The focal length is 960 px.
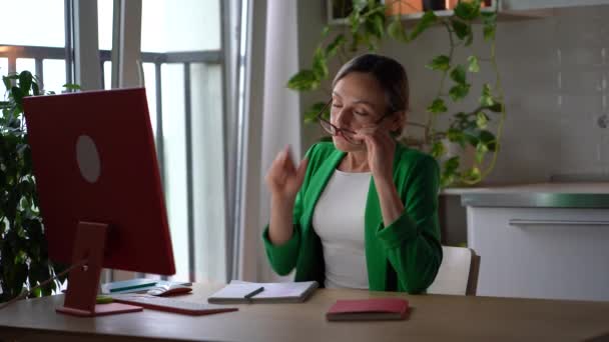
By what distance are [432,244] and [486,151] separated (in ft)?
6.09

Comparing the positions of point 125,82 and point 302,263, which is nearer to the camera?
point 302,263

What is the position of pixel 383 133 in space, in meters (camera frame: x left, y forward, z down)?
(-0.20, 2.44, -0.09)

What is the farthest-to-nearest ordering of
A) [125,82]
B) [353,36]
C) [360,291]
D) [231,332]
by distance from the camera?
[353,36] > [125,82] > [360,291] > [231,332]

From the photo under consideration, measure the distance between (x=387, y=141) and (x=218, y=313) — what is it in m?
0.61

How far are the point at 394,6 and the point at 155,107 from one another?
1.20m

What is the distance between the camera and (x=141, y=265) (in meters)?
2.16

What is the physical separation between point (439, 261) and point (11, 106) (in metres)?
1.24

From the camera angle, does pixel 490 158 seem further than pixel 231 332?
Yes

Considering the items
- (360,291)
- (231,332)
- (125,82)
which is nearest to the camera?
(231,332)

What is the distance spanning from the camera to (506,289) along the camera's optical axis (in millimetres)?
3812

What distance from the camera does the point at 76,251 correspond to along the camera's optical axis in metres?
2.26

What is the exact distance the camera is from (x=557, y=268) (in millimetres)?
3689

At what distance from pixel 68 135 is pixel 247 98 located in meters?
1.93

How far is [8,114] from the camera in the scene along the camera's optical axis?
8.77 ft

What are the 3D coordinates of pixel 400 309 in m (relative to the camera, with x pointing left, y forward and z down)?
(-0.20, 2.05, 0.29)

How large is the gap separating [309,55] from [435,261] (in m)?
2.03

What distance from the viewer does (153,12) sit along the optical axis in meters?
3.54

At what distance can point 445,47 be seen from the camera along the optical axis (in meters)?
4.48

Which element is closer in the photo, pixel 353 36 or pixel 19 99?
pixel 19 99

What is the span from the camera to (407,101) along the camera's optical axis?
106 inches

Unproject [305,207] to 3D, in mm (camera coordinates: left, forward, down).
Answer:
(-1, 2736, 104)

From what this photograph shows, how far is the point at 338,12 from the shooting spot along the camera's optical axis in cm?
429
